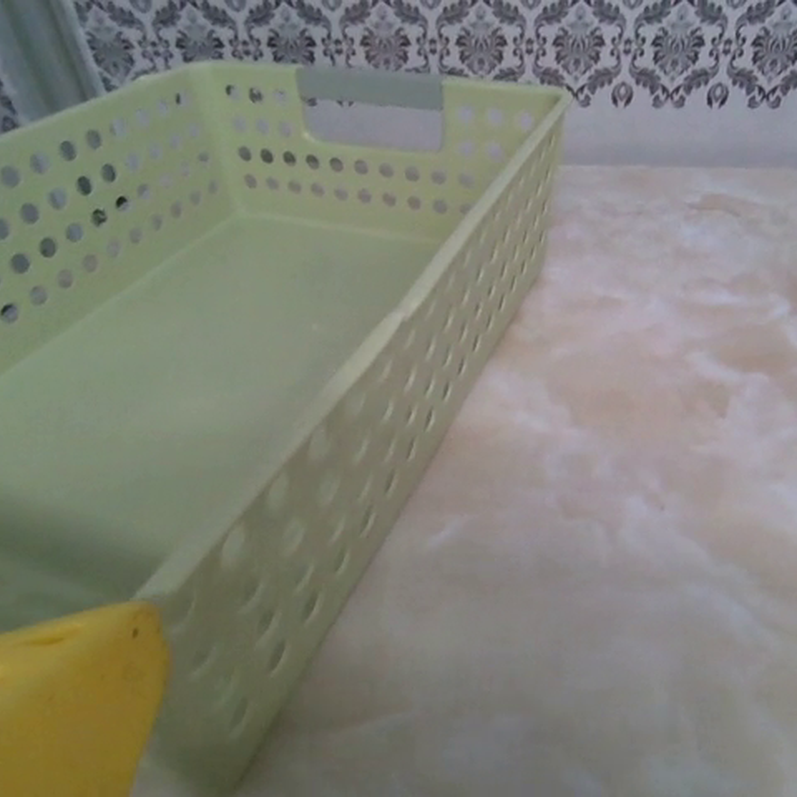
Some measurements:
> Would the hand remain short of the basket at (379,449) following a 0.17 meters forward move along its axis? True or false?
false
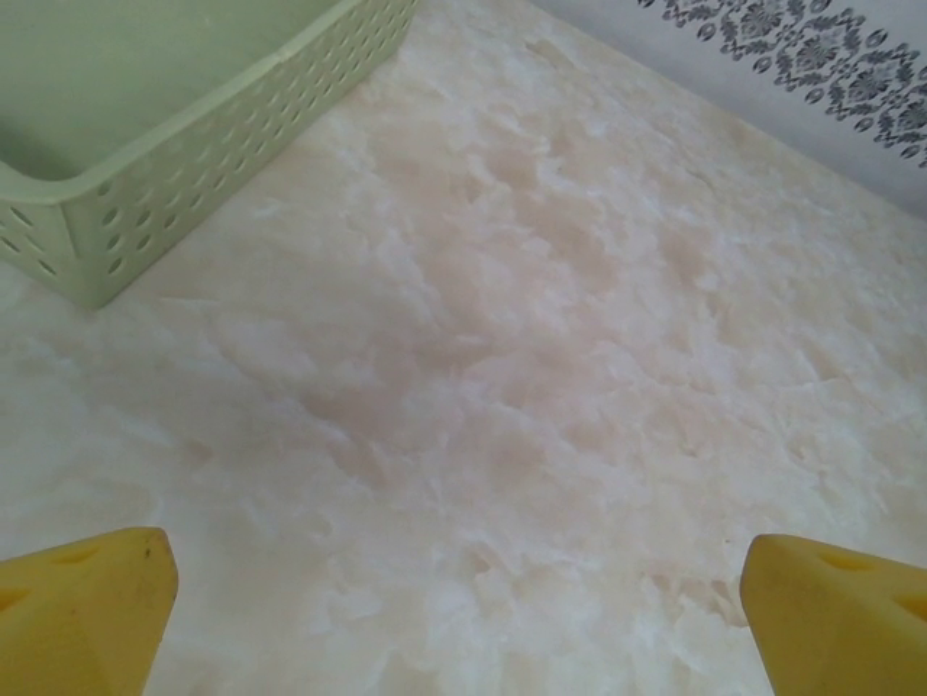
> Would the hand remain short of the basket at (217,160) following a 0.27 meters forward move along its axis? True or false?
false
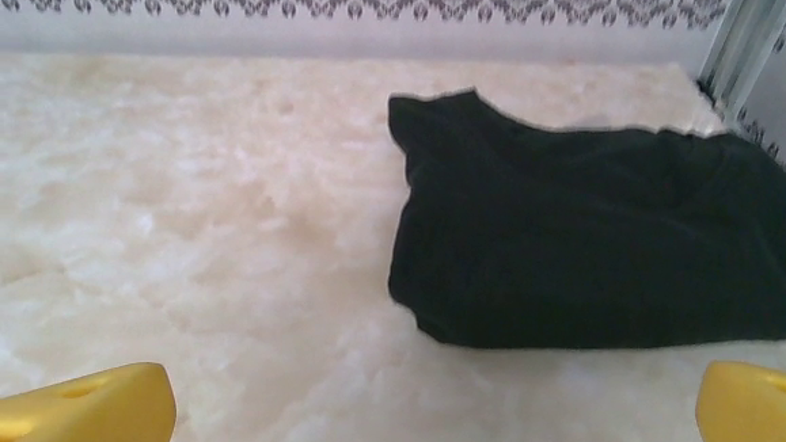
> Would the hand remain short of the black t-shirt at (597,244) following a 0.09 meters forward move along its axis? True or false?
true
